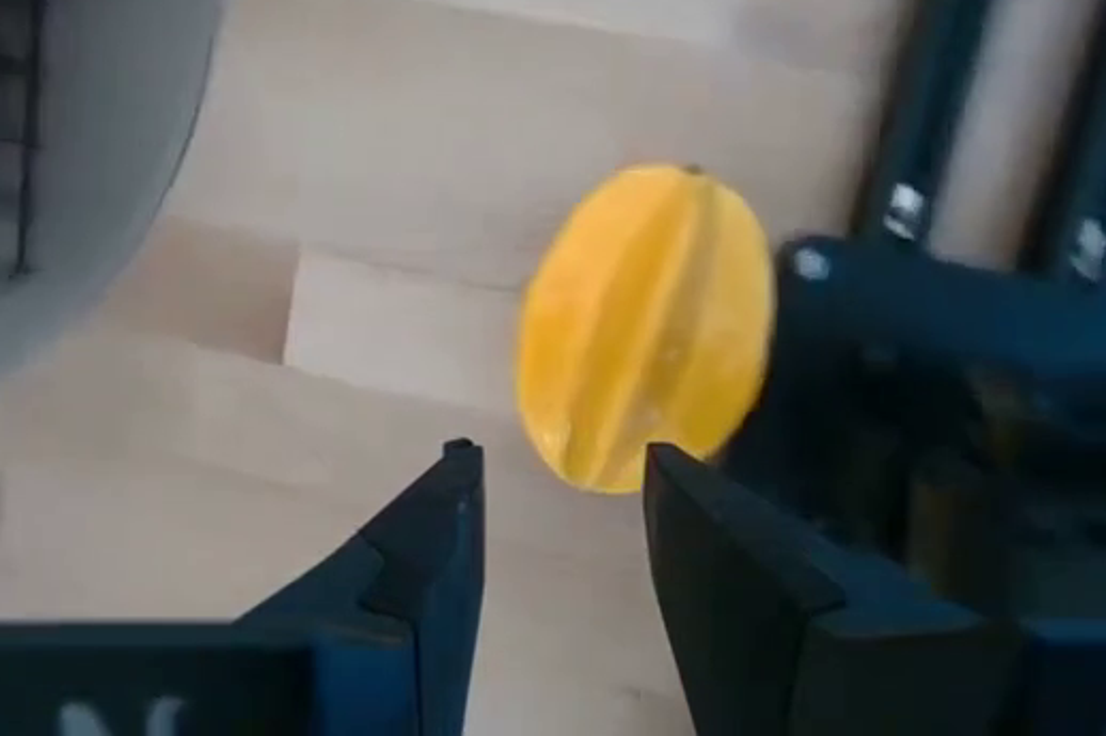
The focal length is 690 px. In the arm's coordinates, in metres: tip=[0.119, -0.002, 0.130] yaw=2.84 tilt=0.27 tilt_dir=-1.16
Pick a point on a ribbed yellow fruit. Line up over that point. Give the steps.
Ribbed yellow fruit: at (648, 301)
Spot straight below the gripper: (590, 361)
Gap right in the image ≈ 0.016 m
Gap up in the image ≈ 0.017 m
Image right, in the arm's axes = (cos(yaw), sin(yaw)) = (cos(2.84), sin(2.84)) = (-0.955, 0.297)
Image up, in the arm's axes = (-sin(yaw), cos(yaw)) = (-0.297, -0.955)
Move = gap right × image right + gap up × image up = 0.016 × (-0.955, 0.297) + 0.017 × (-0.297, -0.955) = (-0.020, -0.011) m
New position = tip + move = (0.119, -0.002) + (-0.020, -0.011) = (0.099, -0.013) m
Length of the move = √((-0.020)² + (-0.011)²) = 0.023 m
Lined up to begin with (within 0.02 m)? 0.023 ≥ 0.02, so no
